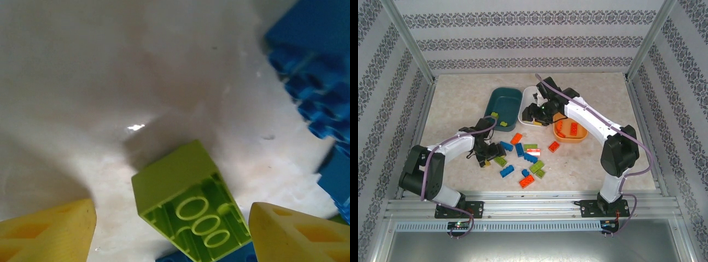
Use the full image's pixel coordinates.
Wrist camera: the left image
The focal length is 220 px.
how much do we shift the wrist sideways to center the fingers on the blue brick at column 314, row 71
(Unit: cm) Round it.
Something like 4cm to the right.

